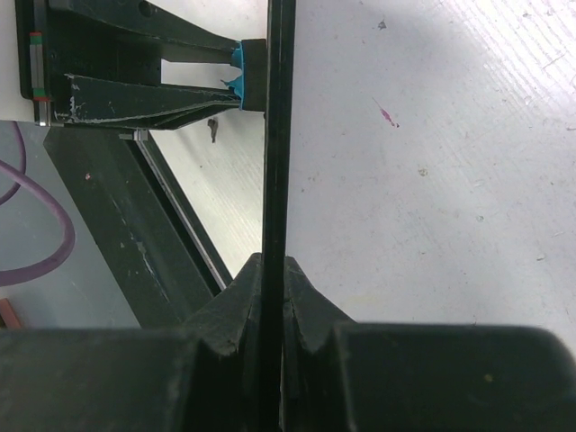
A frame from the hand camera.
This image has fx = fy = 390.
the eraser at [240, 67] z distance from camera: 21.8 cm
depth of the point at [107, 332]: 3.3 cm
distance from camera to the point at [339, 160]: 27.4 cm
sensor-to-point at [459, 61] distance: 22.1 cm
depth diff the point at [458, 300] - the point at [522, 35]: 4.7 cm
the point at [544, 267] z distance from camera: 22.1 cm
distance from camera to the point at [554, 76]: 20.0 cm
